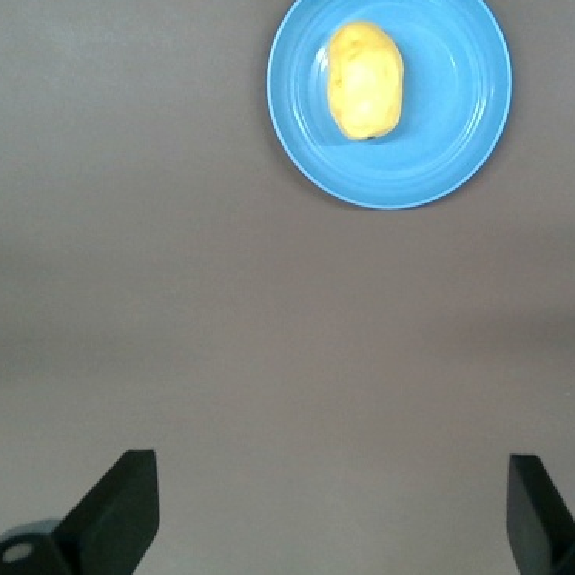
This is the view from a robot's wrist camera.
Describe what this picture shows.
A yellow, potato-like object sits on a round blue plate on a plain grey surface, with two black gripper fingers at the bottom corners.
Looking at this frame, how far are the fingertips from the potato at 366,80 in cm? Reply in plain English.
I estimate 35.0 cm.
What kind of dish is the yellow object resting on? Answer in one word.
Plate
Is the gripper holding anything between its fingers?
No, there is nothing between the gripper's fingers.
